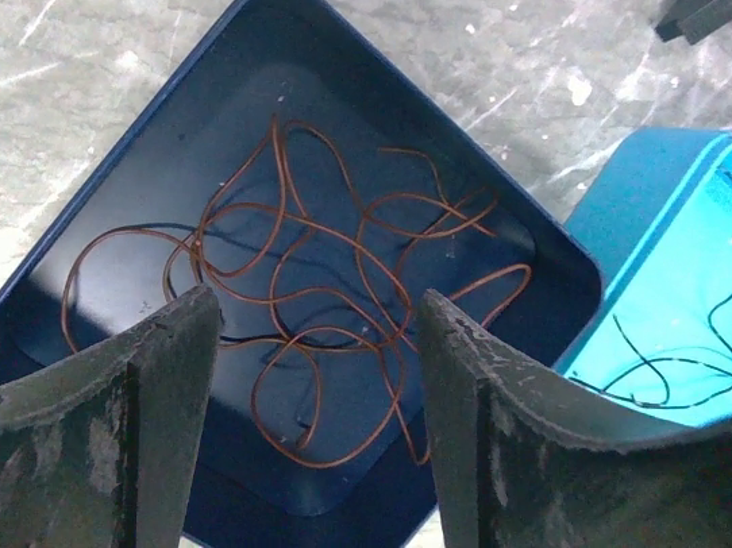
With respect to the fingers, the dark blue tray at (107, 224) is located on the left.
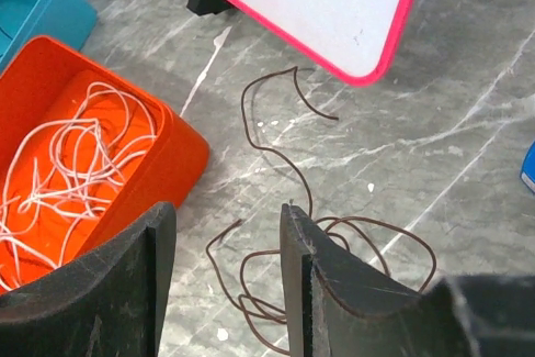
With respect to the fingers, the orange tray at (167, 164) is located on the left.
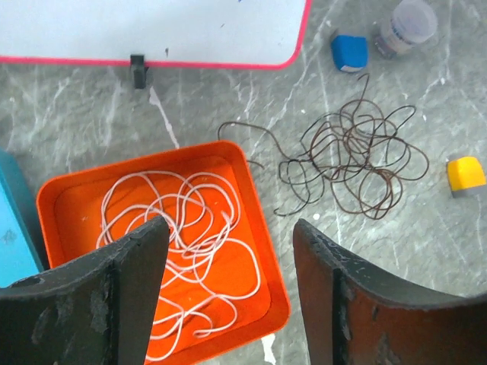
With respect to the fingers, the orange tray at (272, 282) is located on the right.
